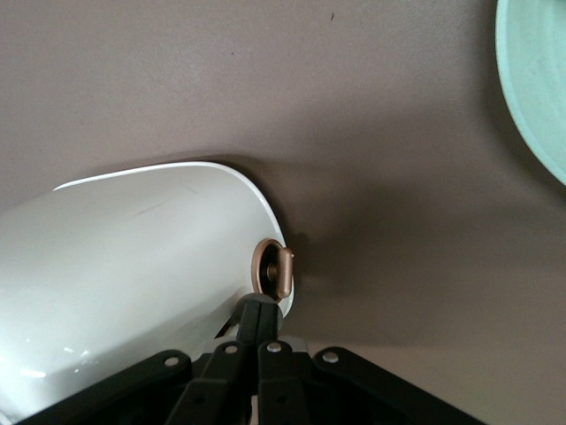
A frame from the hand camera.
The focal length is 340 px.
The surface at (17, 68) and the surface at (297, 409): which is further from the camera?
The surface at (17, 68)
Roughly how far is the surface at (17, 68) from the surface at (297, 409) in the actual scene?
0.316 metres
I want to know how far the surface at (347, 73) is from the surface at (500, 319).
0.170 metres
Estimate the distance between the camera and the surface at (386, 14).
0.161 metres
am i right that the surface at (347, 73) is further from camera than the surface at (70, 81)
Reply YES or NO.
NO
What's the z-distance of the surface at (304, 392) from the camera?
0.090 metres
